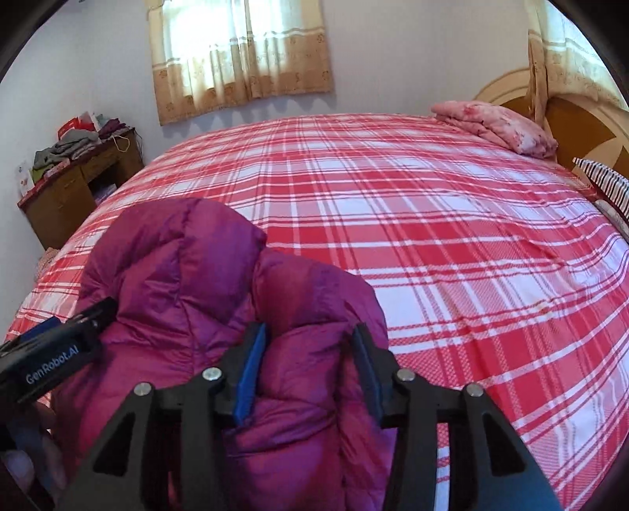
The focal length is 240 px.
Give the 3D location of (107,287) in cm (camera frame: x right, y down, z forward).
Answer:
(-14.0, 1.4, 12.7)

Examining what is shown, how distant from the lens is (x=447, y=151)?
0.482 meters

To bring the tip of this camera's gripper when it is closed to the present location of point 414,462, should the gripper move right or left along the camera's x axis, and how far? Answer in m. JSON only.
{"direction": "right", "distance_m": 0.024}

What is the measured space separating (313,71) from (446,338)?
1982 mm

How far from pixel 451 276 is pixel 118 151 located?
2262 millimetres

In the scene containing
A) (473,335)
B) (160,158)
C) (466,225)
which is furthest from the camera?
(160,158)

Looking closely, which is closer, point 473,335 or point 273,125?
point 473,335

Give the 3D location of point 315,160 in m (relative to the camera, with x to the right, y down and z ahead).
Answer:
(0.018, -0.217, 0.453)

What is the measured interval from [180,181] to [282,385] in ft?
1.750

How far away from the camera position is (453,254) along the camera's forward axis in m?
0.222

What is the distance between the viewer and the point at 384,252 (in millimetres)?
235

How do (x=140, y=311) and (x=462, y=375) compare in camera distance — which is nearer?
(x=140, y=311)

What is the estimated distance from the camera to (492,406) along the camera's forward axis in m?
0.050

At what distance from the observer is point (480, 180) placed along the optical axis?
35.1 cm

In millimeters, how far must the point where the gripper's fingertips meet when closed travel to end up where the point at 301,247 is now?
138

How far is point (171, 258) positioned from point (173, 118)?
2.138 metres

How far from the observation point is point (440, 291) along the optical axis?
7.43 inches

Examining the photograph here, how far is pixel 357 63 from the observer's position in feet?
4.452

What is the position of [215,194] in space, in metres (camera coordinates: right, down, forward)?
(-0.161, -0.131, 0.391)

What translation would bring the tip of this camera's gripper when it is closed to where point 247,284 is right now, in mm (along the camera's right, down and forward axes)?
(-34, -27, 2)

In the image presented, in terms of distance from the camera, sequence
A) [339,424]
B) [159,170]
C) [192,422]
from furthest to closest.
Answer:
[159,170]
[339,424]
[192,422]

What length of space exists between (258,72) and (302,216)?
1804 mm

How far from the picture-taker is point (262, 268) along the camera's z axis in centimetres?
13.4

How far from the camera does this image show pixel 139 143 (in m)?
1.629

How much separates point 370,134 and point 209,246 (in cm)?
66.5

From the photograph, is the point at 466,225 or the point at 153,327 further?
the point at 466,225

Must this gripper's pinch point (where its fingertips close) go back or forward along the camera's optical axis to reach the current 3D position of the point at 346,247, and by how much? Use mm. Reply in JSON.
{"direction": "forward", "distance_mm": 119}
